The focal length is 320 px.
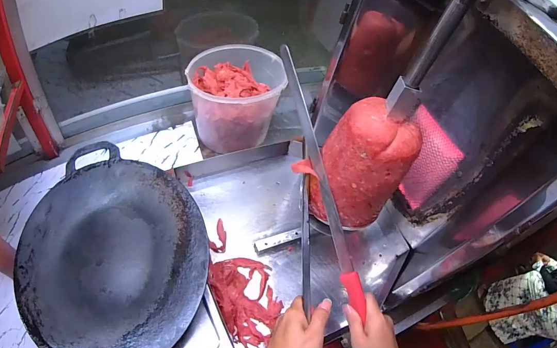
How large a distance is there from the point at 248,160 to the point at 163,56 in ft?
1.714

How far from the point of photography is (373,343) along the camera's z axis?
14.92 inches

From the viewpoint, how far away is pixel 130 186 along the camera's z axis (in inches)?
19.04

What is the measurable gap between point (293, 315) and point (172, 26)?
3.082 feet

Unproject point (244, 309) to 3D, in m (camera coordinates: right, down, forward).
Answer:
(-0.061, 0.222, 0.495)

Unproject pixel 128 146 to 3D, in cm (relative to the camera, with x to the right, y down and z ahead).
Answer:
(-36.8, -7.9, 71.8)

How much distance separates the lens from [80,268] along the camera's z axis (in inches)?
15.66

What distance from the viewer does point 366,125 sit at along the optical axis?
35.8 cm

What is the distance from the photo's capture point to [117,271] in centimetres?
40.8

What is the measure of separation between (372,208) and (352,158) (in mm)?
99

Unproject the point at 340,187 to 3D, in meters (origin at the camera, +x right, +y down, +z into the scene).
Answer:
(0.082, 0.018, 0.421)

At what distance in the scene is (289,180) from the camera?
0.687m

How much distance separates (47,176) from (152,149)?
29.7cm

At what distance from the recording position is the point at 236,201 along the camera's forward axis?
0.633 m

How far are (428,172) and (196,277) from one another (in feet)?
1.284

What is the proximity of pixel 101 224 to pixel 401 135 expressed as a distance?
1.476 ft

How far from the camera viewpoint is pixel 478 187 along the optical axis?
401mm

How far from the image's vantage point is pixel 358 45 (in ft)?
1.921
